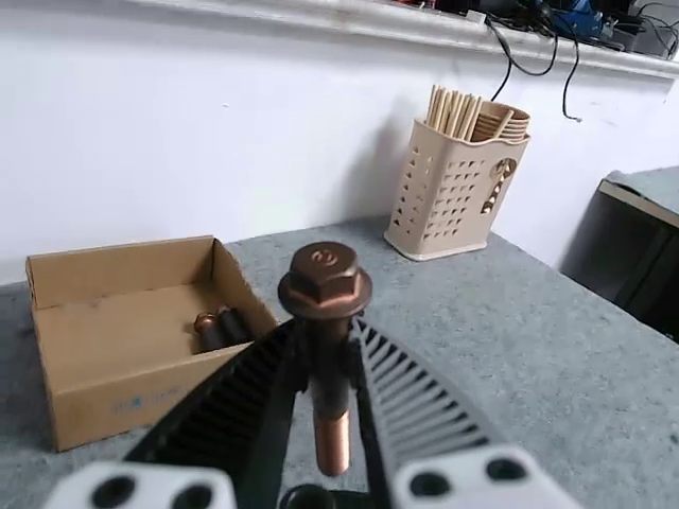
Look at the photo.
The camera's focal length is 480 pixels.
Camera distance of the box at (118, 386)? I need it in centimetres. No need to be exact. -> Its depth is about 29 centimetres.
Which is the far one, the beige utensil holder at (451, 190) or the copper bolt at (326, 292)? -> the beige utensil holder
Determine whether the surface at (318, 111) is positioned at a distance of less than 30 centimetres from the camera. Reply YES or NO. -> NO
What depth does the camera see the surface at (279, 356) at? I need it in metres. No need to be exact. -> 0.11 metres, roughly.
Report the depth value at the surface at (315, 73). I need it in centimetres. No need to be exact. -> The depth is 50 centimetres.
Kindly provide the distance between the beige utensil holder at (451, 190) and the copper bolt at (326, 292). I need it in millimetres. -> About 472 millimetres, straight-line.
